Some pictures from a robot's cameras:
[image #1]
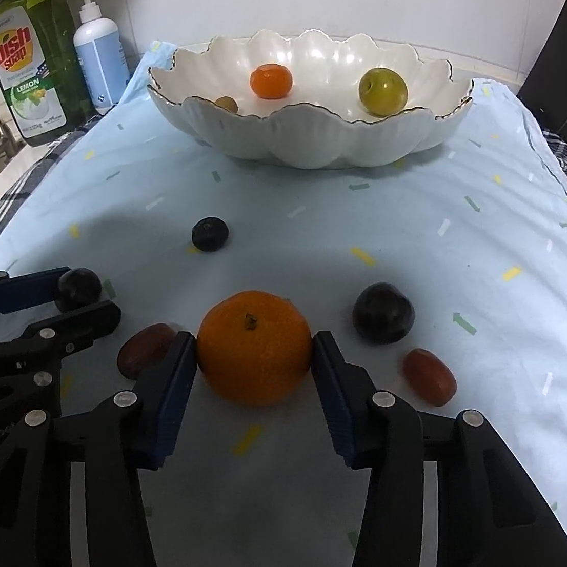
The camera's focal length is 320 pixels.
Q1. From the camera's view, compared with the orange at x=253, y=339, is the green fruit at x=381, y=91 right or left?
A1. right

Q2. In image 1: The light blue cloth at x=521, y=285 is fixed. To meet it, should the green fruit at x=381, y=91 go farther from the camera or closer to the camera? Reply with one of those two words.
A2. closer

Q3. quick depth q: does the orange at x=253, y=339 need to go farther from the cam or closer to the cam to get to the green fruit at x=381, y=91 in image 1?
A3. farther

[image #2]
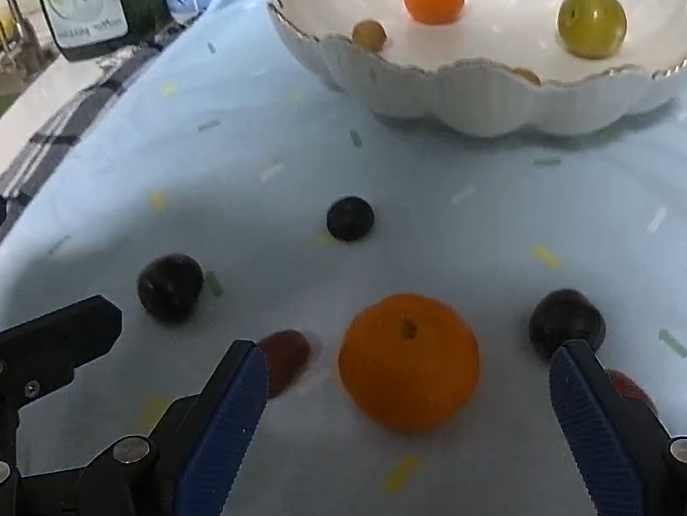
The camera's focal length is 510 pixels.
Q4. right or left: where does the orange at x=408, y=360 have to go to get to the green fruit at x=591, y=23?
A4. right

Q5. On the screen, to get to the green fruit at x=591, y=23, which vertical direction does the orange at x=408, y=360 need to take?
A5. up

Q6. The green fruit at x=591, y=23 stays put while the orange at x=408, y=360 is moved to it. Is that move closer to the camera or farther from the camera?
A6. farther

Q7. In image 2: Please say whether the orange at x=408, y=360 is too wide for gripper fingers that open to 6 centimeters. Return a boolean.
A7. False

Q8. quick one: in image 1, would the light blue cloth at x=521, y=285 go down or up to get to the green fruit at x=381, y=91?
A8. up

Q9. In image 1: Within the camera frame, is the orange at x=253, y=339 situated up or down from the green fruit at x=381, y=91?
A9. down

